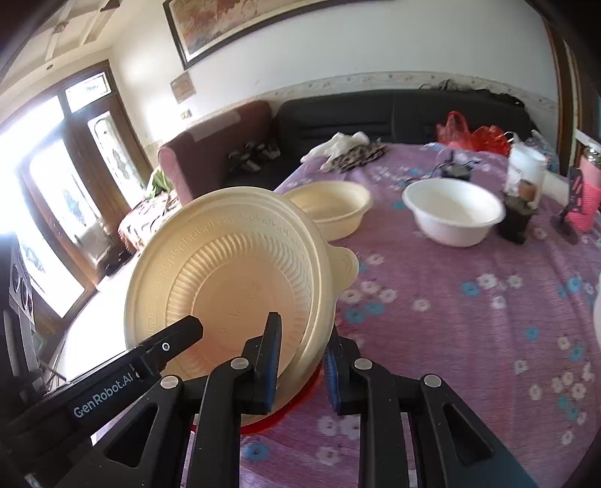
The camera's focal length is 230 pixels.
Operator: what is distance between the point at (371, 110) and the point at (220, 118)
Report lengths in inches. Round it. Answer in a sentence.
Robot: The actual distance between the point at (371, 110) and the point at (220, 118) is close to 38 inches.
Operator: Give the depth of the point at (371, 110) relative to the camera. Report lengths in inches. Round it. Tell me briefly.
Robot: The depth of the point at (371, 110) is 46 inches.
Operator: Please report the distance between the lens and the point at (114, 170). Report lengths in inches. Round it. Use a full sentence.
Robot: The camera's distance to the point at (114, 170) comes out to 84 inches.
